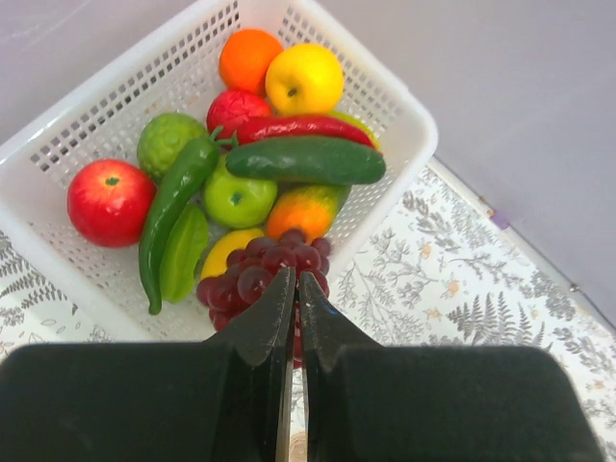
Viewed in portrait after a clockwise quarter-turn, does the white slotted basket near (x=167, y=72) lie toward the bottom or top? top
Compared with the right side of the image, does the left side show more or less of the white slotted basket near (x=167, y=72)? more
